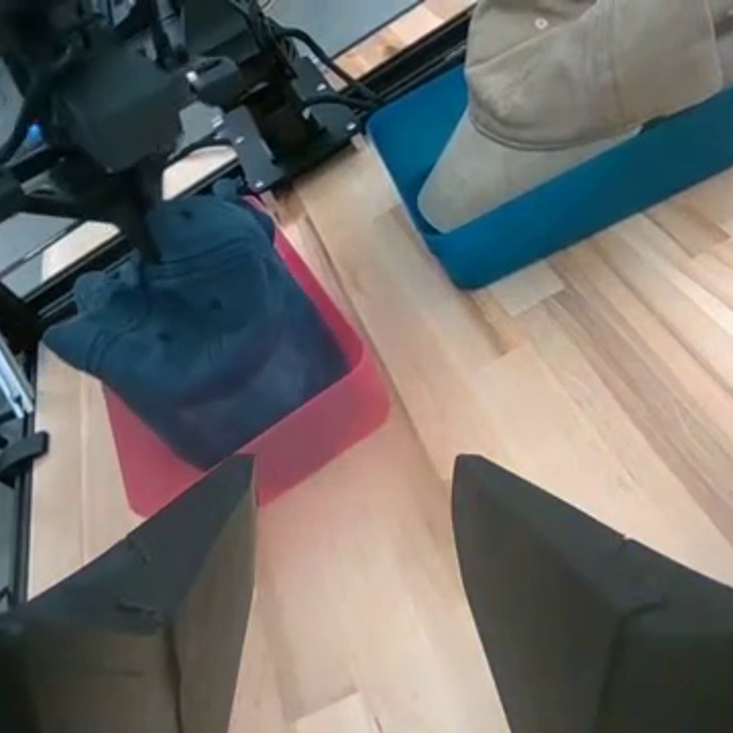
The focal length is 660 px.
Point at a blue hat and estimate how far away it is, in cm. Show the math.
Pixel: (212, 326)
Opposite edges: (129, 404), (282, 260)
Apparent size = sqrt((282 - 129)^2 + (404 - 260)^2) = 210 px
True size: about 14.8 cm
Distance = focal length * true size / apparent size = 660 * 14.8 / 210 = 46.5 cm
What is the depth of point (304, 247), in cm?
61.2
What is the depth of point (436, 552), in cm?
38.4
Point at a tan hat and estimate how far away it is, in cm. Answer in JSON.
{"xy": [589, 72], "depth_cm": 38.7}
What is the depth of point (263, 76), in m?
0.616
